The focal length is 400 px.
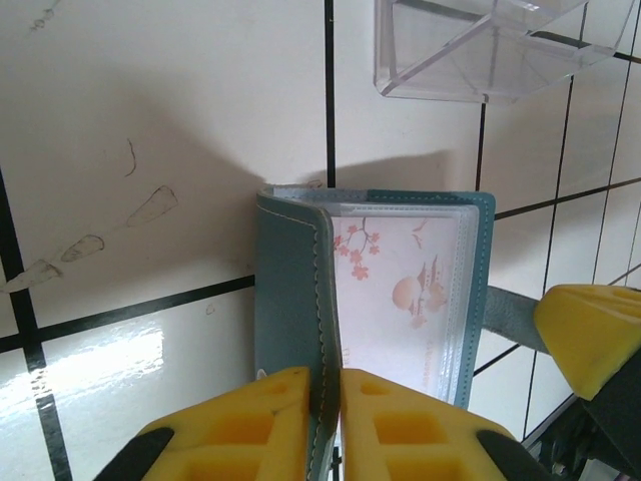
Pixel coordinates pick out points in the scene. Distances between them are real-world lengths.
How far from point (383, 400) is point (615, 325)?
4.25 inches

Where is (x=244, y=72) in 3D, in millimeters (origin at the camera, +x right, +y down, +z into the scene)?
(-23, -52, 121)

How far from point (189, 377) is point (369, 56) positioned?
13.1cm

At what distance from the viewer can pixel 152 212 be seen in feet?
0.371

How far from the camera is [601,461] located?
388 mm

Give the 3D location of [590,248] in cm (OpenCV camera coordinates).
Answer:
(23.1, 0.4, 33.3)

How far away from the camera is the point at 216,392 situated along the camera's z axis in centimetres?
13.8

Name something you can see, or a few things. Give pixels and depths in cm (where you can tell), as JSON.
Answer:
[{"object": "clear plastic tray", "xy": [481, 45]}, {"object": "grey strap", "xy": [510, 316], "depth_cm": 18.0}]

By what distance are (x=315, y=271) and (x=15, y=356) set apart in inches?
3.13

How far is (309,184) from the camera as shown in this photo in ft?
0.474

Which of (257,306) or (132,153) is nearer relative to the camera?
(132,153)

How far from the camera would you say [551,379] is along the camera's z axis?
33.8 cm

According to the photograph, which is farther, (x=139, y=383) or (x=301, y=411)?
(x=139, y=383)

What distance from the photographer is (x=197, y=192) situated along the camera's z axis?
0.393 ft

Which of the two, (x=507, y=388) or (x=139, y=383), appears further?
(x=507, y=388)

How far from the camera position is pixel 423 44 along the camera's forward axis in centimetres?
16.3

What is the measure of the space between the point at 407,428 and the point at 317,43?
12.1 centimetres

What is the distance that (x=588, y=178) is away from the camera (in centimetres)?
30.1
